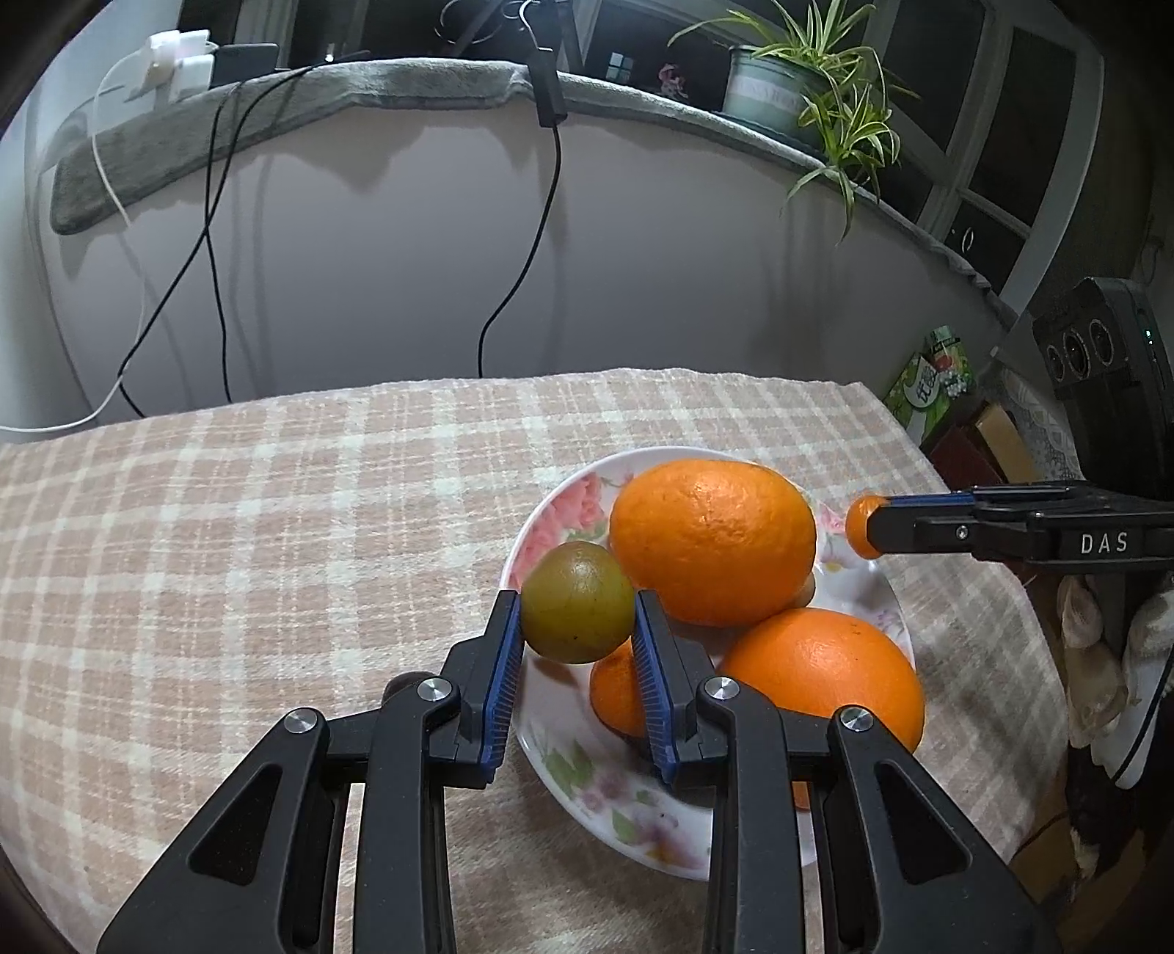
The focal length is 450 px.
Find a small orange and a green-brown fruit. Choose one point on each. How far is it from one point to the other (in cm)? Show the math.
Small orange: at (711, 534), depth ≈ 12.7 cm
Green-brown fruit: at (577, 597), depth ≈ 10.7 cm
Difference across the image ≈ 4.1 cm
Depth difference = 12.7 - 10.7 = 2.0 cm
Total distance = sqrt(difference across the image^2 + depth difference^2) = sqrt(4.1^2 + 2.0^2) = 4.6 cm
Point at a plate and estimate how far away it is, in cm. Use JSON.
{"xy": [605, 787], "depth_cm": 10.9}
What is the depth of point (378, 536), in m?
0.177
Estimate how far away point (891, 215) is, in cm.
38.3
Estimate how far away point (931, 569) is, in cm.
23.4
